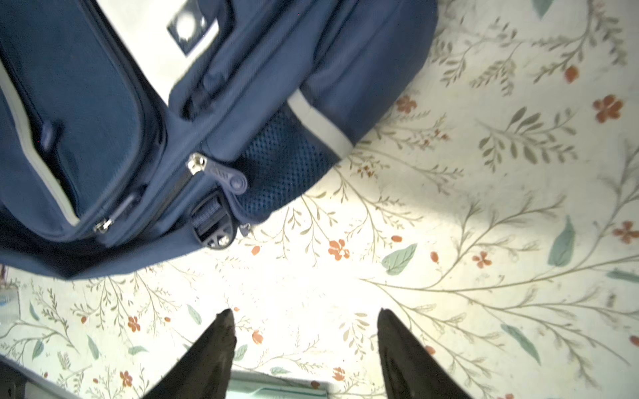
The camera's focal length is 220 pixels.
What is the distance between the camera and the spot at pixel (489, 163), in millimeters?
169
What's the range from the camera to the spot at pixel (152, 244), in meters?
0.168
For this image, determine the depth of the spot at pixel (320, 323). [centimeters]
20.3
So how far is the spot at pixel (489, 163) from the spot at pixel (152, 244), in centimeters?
25.9
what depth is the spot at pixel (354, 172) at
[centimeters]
19.3
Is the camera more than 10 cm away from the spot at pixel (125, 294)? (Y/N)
Y
